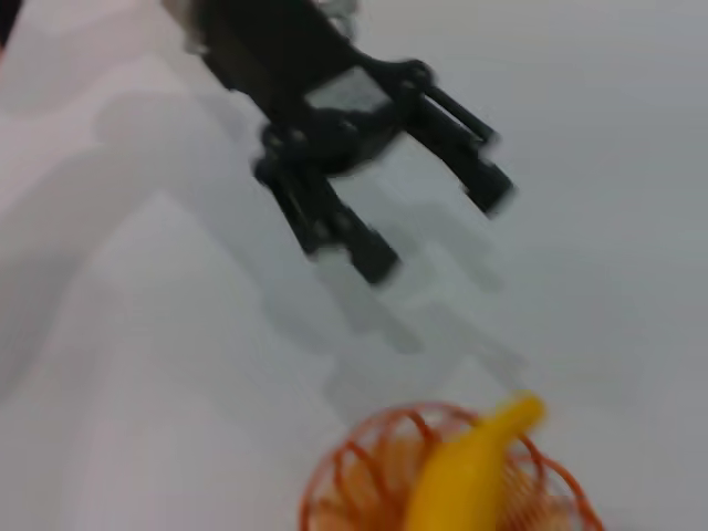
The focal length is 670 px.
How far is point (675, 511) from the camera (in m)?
0.315
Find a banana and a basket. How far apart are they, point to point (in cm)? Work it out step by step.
Banana: pixel (464, 477), depth ≈ 26.4 cm
Basket: pixel (344, 477), depth ≈ 28.5 cm
Difference across the image ≈ 4.8 cm
Depth difference = 28.5 - 26.4 = 2.1 cm
Total distance = sqrt(difference across the image^2 + depth difference^2) = sqrt(4.8^2 + 2.1^2) = 5.2 cm
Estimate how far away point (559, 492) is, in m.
0.304
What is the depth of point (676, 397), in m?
0.352
